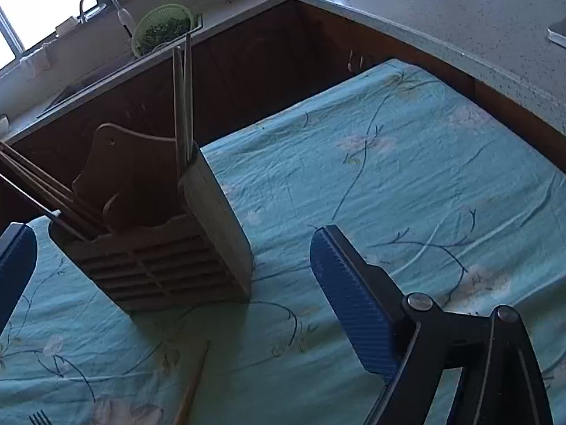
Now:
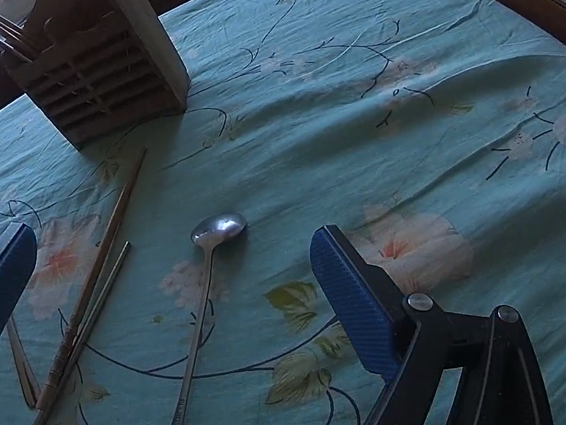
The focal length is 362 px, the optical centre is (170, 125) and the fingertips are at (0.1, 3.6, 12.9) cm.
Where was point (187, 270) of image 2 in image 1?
out of view
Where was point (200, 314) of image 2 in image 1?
out of view
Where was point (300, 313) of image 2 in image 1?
out of view
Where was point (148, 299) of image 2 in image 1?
out of view
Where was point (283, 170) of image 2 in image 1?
[353, 397]
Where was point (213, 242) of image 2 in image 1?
out of view
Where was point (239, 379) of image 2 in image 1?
out of view
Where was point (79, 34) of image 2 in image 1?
[143, 229]
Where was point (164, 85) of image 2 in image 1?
[231, 281]
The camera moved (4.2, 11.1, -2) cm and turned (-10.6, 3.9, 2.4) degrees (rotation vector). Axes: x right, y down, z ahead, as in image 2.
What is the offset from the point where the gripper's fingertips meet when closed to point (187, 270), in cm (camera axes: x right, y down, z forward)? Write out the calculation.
Match in image 1: out of view, so can't triangulate
Depth by eye ≈ 20.3 cm
Right of the camera ≈ 1.0 cm
Down from the camera ≈ 8.6 cm
From the fingertips = (right, down, depth) - fingertips = (1.0, 8.6, 20.3) - (0.1, 3.6, 12.9) = (0.9, 5.0, 7.4) cm
Would closing now pinch that exact spot? no
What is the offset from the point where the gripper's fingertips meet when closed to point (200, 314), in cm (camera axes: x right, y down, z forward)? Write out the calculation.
Match in image 1: out of view, so can't triangulate
Depth by eye ≈ 17.5 cm
Right of the camera ≈ 1.6 cm
Down from the camera ≈ 10.1 cm
From the fingertips = (right, down, depth) - fingertips = (1.6, 10.1, 17.5) - (0.1, 3.6, 12.9) = (1.5, 6.5, 4.6) cm
Would closing now pinch that exact spot? no
